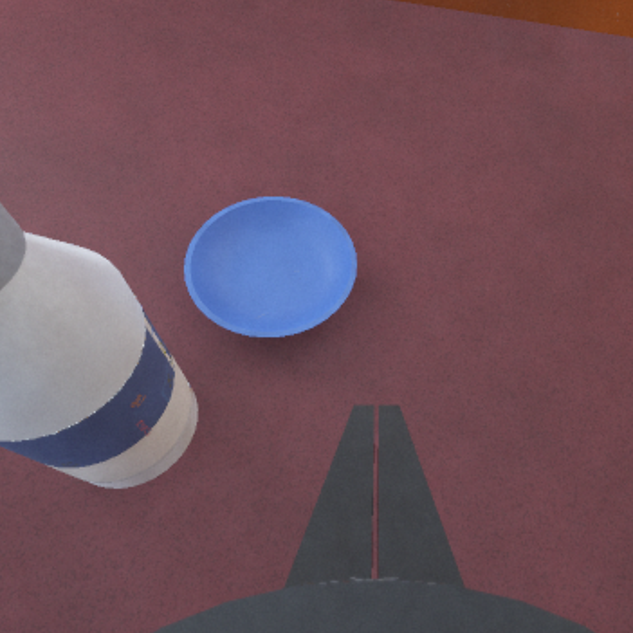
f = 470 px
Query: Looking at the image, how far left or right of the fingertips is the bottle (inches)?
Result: 3.3 inches left
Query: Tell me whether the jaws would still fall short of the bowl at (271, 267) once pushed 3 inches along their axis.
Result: yep
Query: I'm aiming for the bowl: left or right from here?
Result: left
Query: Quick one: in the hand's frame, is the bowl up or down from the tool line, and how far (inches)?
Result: 0.8 inches up
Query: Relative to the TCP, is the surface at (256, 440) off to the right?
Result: nope
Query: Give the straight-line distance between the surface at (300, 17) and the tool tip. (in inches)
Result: about 15.2 inches
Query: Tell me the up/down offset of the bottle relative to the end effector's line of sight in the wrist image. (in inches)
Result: 1.6 inches up
